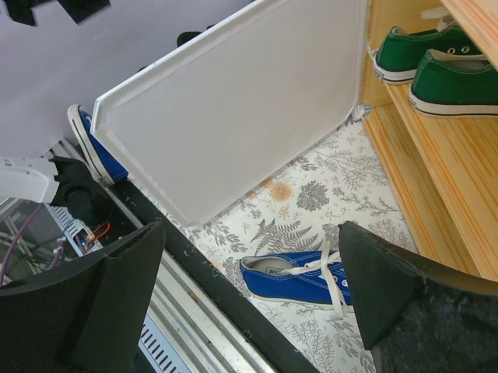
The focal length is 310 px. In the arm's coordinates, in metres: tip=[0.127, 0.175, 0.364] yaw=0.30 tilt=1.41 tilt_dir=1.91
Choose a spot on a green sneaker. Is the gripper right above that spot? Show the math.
Green sneaker: pixel (454, 85)
Spot straight below the gripper: (308, 322)
Gap right in the picture ≈ 0.211 m
Gap up in the picture ≈ 0.234 m
Picture right, in the arm's axes = (cos(yaw), sin(yaw)) = (cos(0.30), sin(0.30)) = (0.955, 0.296)
Picture up, in the arm's axes = (-sin(yaw), cos(yaw)) = (-0.296, 0.955)
Move = gap right * picture right + gap up * picture up = 0.211 * (0.955, 0.296) + 0.234 * (-0.296, 0.955) = (0.132, 0.286) m
New position = tip + move = (0.127, 0.175) + (0.132, 0.286) = (0.259, 0.461) m
Distance to move = sqrt(0.132^2 + 0.286^2) = 0.315 m
Lined up (within 0.02 m)? 0.315 >= 0.02, so no
